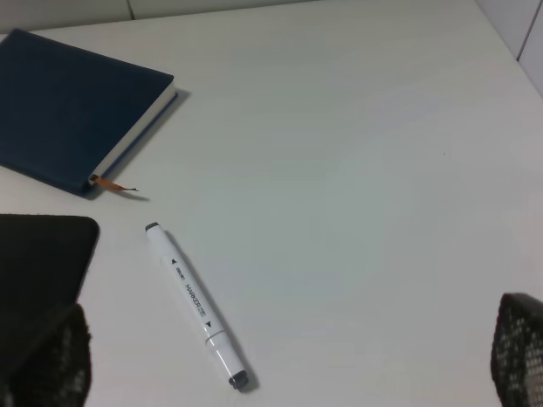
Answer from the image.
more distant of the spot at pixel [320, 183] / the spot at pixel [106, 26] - the spot at pixel [106, 26]
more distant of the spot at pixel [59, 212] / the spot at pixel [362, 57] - the spot at pixel [362, 57]
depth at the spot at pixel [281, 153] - 502 millimetres
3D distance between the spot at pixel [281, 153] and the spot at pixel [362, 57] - 171 millimetres
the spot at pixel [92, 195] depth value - 477 millimetres
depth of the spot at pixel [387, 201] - 461 millimetres
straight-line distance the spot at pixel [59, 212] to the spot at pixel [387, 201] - 285 millimetres
